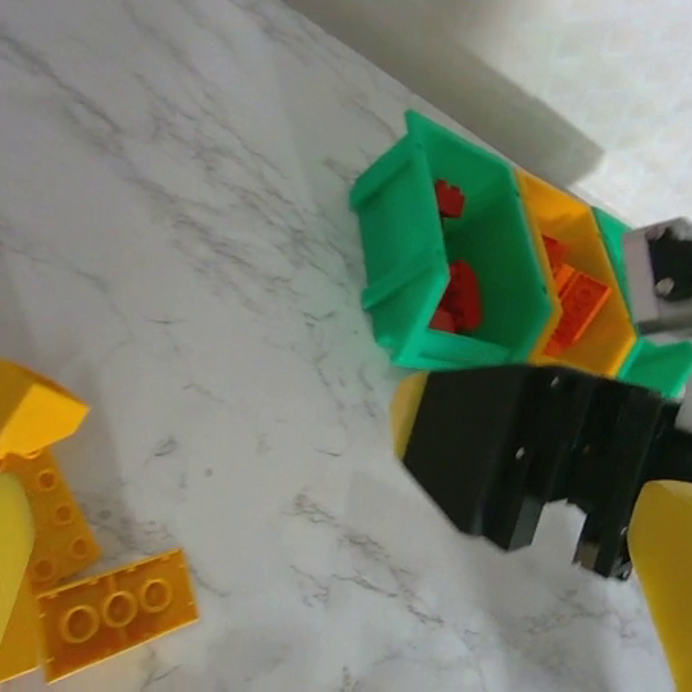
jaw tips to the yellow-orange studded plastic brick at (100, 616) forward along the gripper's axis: 81 millimetres
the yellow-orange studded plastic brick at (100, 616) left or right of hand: left
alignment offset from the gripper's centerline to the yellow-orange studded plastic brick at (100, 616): 93 millimetres to the left and 150 millimetres down
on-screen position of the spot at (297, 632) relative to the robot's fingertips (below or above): below
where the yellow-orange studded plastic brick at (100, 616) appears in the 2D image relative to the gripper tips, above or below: below
